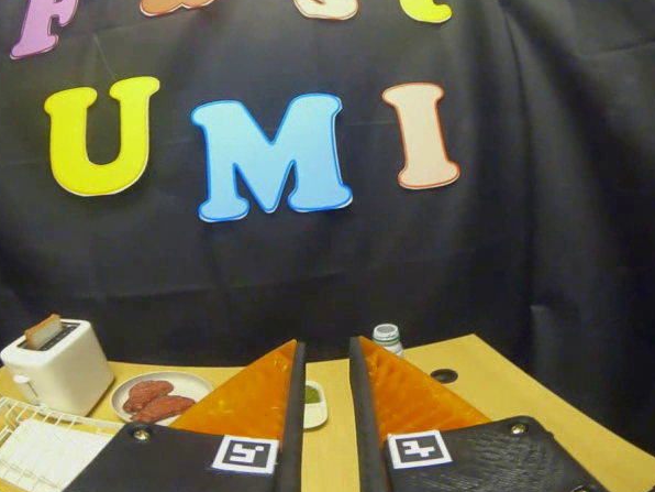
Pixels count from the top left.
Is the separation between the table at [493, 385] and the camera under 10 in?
no
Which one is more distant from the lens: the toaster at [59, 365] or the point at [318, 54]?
the point at [318, 54]
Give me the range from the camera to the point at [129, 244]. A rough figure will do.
~28 in
